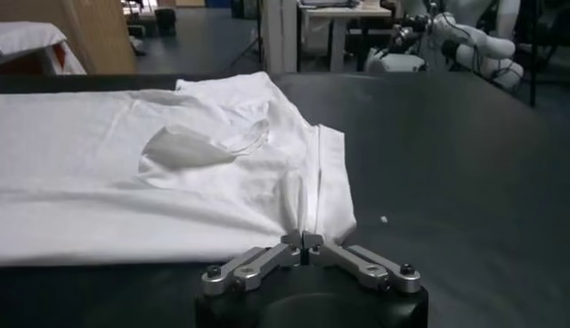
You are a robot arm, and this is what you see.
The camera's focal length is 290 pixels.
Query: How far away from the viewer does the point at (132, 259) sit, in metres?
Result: 0.24
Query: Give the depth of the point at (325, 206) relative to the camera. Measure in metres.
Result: 0.26
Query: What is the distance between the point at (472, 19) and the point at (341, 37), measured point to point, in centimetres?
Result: 78
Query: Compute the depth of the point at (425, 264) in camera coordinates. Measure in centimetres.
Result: 22
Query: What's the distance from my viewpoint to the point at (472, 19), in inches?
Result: 61
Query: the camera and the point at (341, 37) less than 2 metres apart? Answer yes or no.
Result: yes
